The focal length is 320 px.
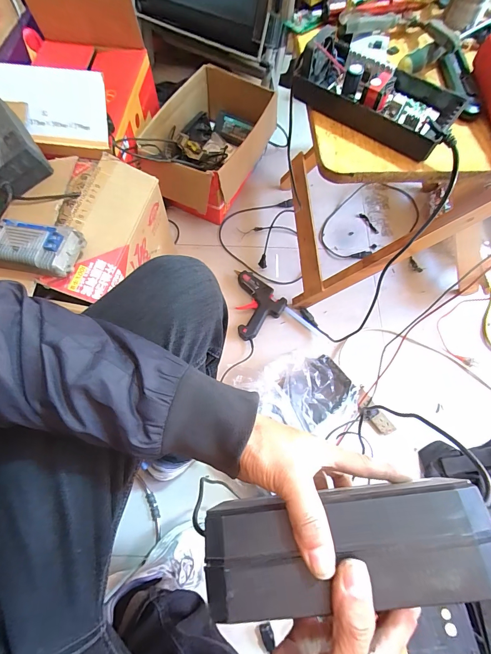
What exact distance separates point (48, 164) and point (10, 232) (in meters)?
0.177

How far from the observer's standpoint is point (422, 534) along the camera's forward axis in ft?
0.736

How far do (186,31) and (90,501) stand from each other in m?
1.168

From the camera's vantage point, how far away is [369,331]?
86.4 centimetres

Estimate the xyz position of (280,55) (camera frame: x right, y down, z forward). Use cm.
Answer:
(10.1, -77.4, 90.8)

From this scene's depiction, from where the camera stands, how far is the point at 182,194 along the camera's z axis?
2.824 feet

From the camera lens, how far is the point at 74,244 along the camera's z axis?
1.839ft

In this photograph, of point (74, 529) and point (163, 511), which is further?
point (163, 511)

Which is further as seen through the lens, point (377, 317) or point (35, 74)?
point (377, 317)

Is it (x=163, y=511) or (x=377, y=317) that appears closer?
(x=163, y=511)

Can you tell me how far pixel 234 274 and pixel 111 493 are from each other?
68.6 cm

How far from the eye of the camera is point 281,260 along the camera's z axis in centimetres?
94.6

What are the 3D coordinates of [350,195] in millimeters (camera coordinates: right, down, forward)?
(337, -421, 1020)

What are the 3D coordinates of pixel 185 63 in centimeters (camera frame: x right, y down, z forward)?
(-21.6, -95.4, 115.1)

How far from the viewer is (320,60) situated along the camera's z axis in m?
0.367

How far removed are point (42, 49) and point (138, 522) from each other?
1.209m

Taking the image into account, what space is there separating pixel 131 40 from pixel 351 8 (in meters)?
0.645

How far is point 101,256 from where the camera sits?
0.603m

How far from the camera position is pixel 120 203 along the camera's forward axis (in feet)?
2.081

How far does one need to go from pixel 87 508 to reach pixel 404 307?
886 millimetres

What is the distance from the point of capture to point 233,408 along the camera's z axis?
27.5 centimetres

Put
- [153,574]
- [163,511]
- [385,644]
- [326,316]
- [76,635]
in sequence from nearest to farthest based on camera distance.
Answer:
[385,644] < [76,635] < [153,574] < [163,511] < [326,316]

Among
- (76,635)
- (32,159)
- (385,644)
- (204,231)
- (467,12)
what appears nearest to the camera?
(385,644)
